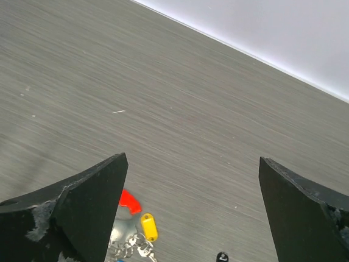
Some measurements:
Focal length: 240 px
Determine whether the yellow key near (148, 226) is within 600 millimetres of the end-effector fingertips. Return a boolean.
true
